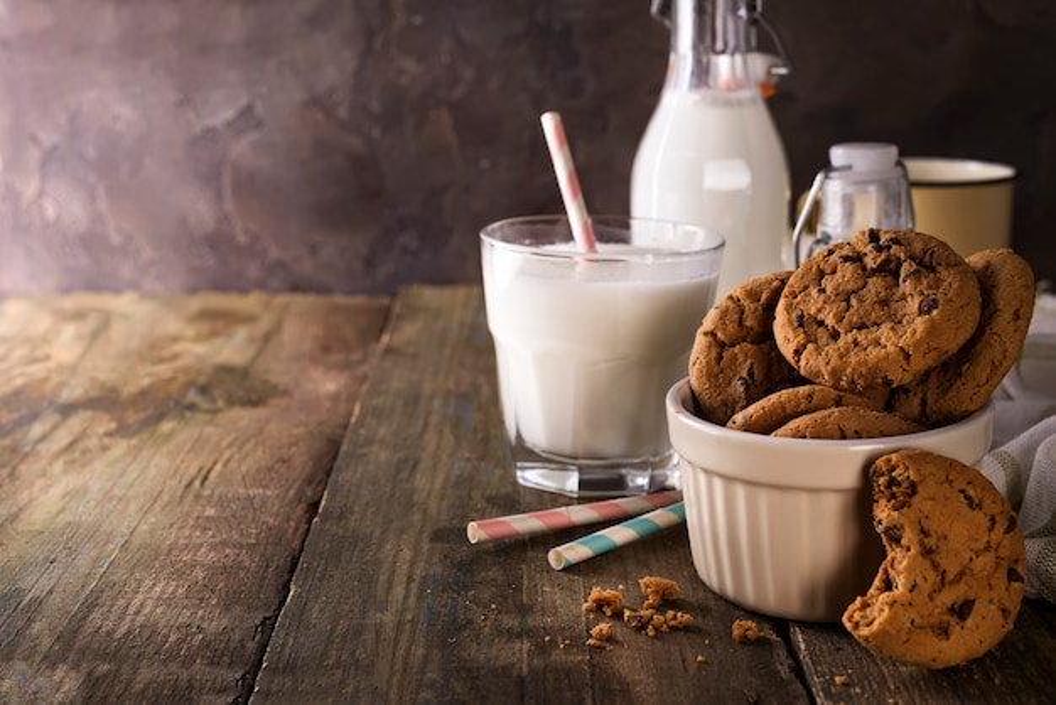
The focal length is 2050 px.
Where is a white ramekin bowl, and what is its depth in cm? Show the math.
Position in the image: (792, 508)
Edges: (687, 522), (980, 457)
Size in the image = √((980 − 687)² + (522 − 457)²) = 300 px
Physical size ≈ 8.5 cm
Depth = focal length × physical size ÷ size in the image = 2050 × 8.5 ÷ 300 = 58.1 cm
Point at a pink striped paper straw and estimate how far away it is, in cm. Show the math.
Position in the image: (565, 516)
Edges: (466, 533), (680, 496)
Size in the image = √((680 − 466)² + (533 − 496)²) = 217 px
Physical size ≈ 6.9 cm
Depth = focal length × physical size ÷ size in the image = 2050 × 6.9 ÷ 217 = 65.2 cm
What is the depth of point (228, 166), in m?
1.032
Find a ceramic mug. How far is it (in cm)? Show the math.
Position in the image: (962, 201)
Edges: (903, 161), (1011, 230)
Size in the image = √((1011 − 903)² + (230 − 161)²) = 128 px
Physical size ≈ 5.3 cm
Depth = focal length × physical size ÷ size in the image = 2050 × 5.3 ÷ 128 = 84.9 cm
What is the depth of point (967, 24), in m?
0.980
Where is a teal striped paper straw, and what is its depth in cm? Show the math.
Position in the image: (616, 537)
Edges: (549, 560), (684, 510)
Size in the image = √((684 − 549)² + (560 − 510)²) = 144 px
Physical size ≈ 4.5 cm
Depth = focal length × physical size ÷ size in the image = 2050 × 4.5 ÷ 144 = 64.1 cm
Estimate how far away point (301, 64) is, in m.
1.011
